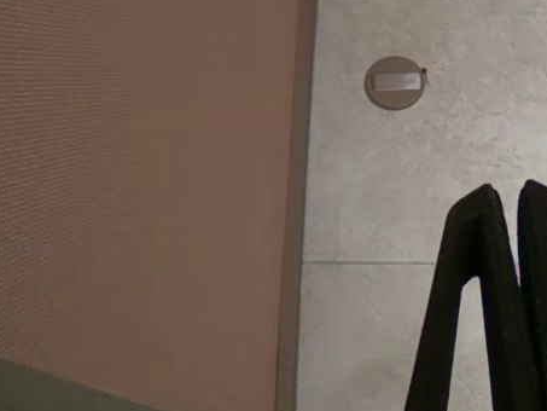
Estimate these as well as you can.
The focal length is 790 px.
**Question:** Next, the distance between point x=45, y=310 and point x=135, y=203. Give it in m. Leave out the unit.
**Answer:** 0.081

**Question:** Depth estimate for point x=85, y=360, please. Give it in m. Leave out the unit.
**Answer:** 0.329

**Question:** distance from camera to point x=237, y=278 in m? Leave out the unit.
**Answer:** 0.521

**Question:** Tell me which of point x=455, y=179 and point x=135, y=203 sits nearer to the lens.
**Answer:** point x=135, y=203

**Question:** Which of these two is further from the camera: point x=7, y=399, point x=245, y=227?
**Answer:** point x=245, y=227

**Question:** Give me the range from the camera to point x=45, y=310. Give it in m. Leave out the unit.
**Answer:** 0.301

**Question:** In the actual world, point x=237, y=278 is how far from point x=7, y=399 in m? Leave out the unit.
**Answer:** 0.275

